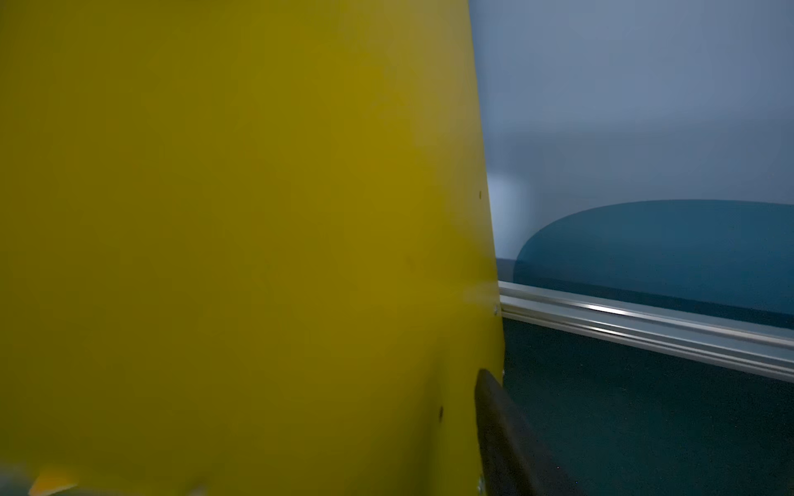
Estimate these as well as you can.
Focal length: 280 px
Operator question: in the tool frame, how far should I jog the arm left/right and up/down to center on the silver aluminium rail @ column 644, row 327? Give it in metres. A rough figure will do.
Shift 0.24 metres right and 0.11 metres down.
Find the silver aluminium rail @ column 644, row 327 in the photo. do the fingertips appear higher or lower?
The fingertips are lower in the photo.
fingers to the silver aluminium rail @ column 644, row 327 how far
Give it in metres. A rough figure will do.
About 0.29 metres straight-line.
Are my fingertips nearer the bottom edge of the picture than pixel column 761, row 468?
No.
